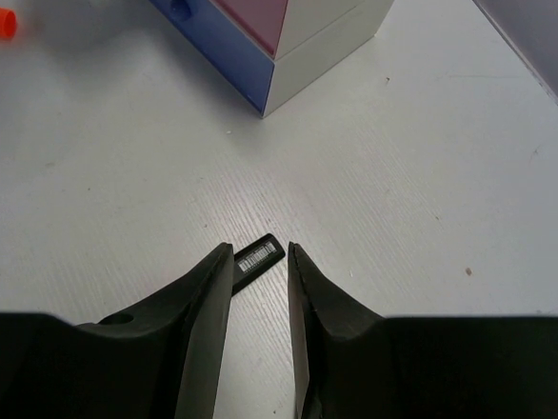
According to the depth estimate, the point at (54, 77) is 0.33 m from the camera.
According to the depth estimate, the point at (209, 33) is 0.32 m from the camera.
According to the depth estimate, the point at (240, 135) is 0.34 m from the camera.
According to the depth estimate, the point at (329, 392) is 0.06 m from the camera.
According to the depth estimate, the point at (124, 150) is 0.32 m from the camera.
